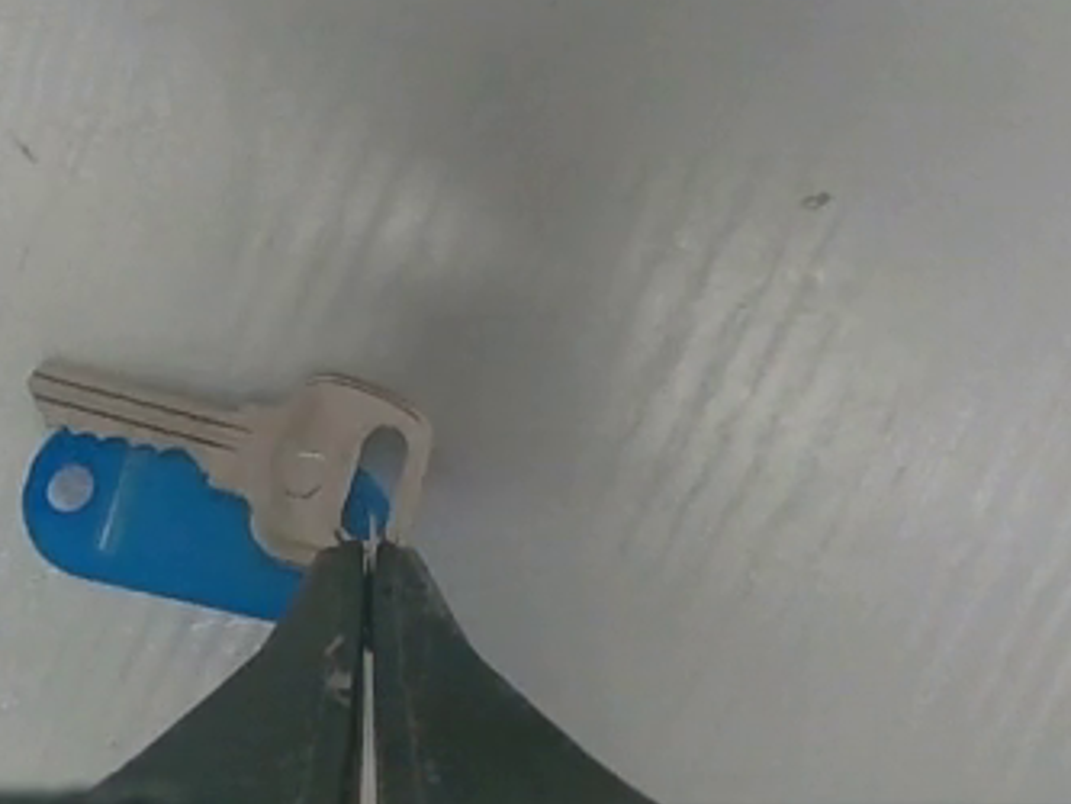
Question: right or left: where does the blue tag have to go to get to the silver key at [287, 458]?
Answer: right

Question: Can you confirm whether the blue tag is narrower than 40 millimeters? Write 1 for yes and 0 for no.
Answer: 1

